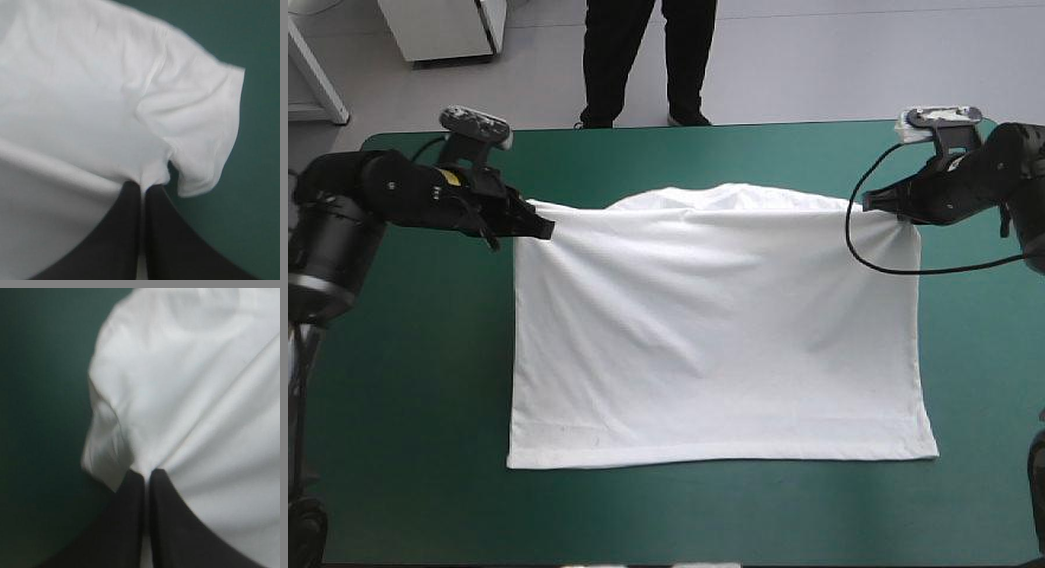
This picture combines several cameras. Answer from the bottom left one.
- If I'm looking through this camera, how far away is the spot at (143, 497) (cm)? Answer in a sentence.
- The estimated depth of the spot at (143, 497) from the camera is 10.6 cm.
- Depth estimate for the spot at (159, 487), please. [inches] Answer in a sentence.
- From the viewpoint of this photo, the spot at (159, 487) is 3.9 in away.
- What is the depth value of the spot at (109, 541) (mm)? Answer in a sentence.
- The spot at (109, 541) sits 70 mm from the camera.
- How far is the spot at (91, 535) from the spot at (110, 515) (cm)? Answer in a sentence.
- The direct distance between the spot at (91, 535) and the spot at (110, 515) works out to 1.1 cm.
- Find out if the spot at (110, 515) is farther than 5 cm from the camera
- Yes.
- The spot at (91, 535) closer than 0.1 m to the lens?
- Yes.
